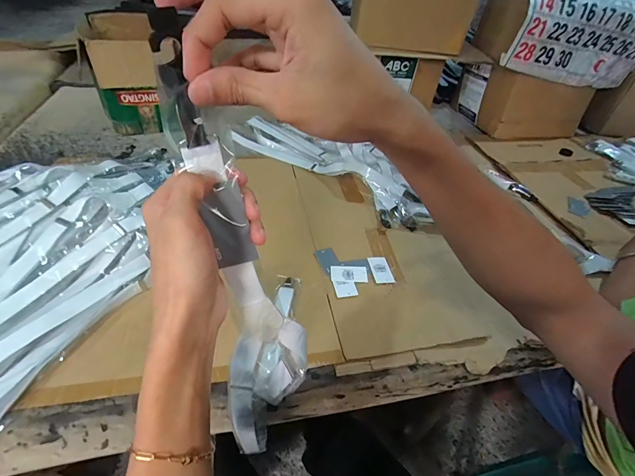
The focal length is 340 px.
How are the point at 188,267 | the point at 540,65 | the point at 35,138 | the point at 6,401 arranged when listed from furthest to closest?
the point at 540,65
the point at 35,138
the point at 6,401
the point at 188,267

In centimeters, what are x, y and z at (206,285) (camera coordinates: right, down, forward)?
(-6.9, 2.9, 20.7)

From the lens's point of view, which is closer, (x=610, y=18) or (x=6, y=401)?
(x=6, y=401)

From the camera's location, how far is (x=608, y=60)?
1.106m

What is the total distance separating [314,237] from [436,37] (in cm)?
78.5

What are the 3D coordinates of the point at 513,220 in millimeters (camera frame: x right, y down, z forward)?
(137, -12, 234)

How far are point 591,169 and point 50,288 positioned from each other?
1488 mm

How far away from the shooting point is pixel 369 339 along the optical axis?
0.578 metres

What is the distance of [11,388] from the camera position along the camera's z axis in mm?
434

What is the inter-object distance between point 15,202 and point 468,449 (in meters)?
1.465

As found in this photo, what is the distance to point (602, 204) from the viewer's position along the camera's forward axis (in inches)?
37.96

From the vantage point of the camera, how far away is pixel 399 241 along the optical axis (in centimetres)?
73.1

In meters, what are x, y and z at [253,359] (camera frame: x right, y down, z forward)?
(-0.066, 0.125, 0.344)

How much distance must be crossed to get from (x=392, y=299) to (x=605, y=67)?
1176mm

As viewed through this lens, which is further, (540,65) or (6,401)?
(540,65)

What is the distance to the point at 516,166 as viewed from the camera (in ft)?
3.645

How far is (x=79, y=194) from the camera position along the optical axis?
1.967 ft

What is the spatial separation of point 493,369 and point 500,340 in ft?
0.168

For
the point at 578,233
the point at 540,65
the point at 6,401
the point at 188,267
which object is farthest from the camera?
the point at 540,65

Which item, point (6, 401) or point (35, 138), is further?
point (35, 138)

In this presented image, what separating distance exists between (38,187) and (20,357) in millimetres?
297

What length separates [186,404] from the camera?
0.216m

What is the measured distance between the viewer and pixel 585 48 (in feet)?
3.389
